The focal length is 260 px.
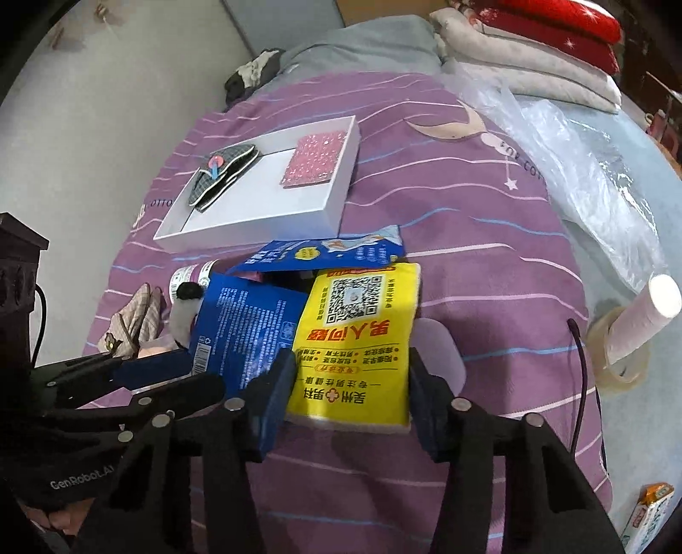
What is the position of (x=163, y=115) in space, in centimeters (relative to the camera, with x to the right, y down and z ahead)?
(-52.5, -49.0, 48.7)

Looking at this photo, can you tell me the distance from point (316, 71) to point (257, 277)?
640 millimetres

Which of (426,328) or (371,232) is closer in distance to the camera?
(426,328)

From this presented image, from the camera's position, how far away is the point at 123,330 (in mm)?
216

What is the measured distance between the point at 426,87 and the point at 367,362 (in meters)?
0.40

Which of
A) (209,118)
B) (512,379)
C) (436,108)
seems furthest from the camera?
(209,118)

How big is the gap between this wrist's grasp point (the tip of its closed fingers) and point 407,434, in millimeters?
75

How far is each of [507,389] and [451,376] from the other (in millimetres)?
44

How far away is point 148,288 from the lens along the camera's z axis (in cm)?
24.6

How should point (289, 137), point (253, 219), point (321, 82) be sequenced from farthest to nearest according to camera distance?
1. point (321, 82)
2. point (289, 137)
3. point (253, 219)

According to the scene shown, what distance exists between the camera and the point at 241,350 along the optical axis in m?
0.18

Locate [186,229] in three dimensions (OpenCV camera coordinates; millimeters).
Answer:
(-240, -86, 334)

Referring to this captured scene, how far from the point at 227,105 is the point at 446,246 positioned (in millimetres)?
983

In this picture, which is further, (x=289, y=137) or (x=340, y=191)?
(x=289, y=137)

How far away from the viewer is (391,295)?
0.13m

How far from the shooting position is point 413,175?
0.25 meters

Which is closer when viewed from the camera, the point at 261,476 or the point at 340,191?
the point at 261,476

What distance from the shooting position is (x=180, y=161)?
417mm

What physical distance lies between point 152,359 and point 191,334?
63mm

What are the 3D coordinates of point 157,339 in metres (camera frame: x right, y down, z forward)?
(-0.212, 0.059, 0.232)

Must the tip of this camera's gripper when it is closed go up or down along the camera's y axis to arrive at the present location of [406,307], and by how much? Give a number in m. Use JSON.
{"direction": "up", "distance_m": 0.026}

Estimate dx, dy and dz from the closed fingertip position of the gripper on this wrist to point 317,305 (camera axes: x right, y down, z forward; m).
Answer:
(-0.017, -0.026, 0.017)

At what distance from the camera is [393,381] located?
10.1 cm

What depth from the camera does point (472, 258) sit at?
179 mm

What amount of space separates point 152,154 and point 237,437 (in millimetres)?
766

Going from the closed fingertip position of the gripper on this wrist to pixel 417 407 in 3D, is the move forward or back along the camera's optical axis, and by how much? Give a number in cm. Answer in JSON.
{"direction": "back", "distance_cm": 4.4}

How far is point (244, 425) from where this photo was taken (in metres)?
0.07
